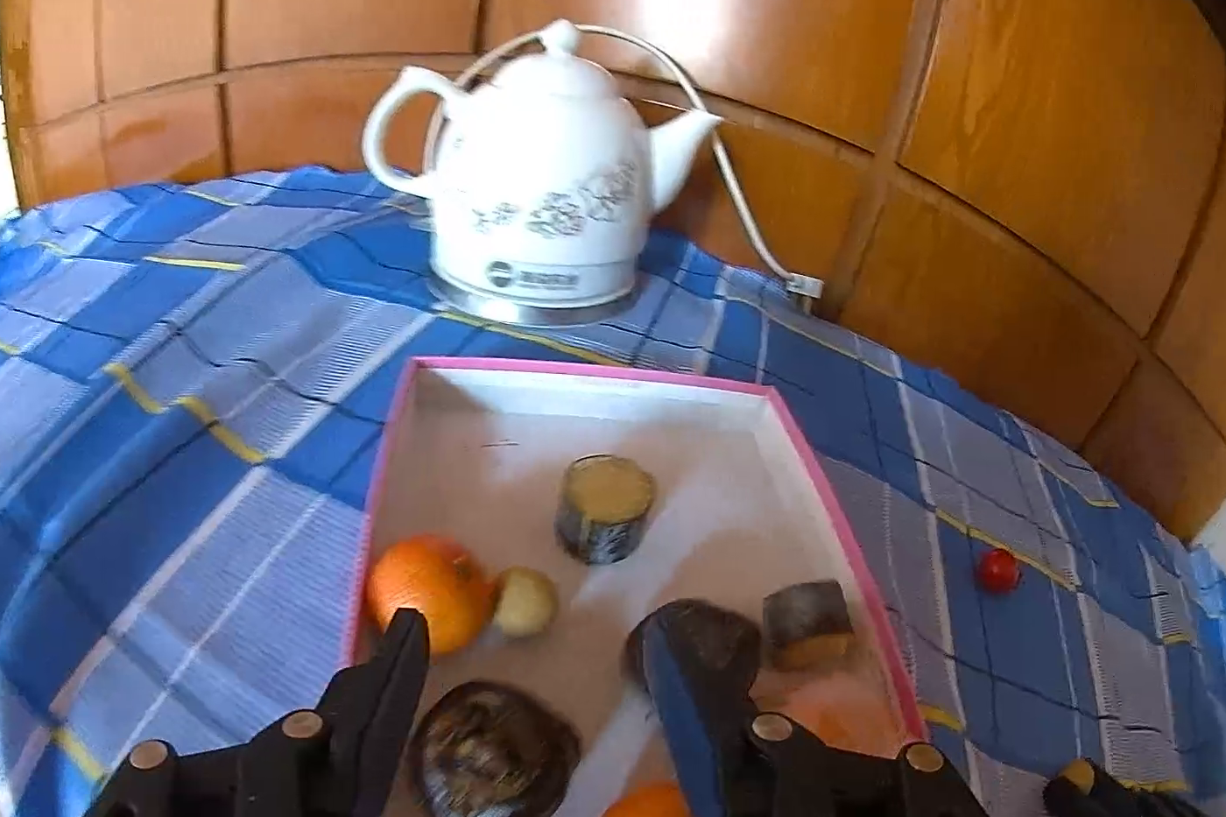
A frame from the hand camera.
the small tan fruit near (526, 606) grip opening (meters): 0.020
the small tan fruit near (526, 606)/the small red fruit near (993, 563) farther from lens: small red fruit
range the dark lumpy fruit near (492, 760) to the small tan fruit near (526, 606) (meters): 0.055
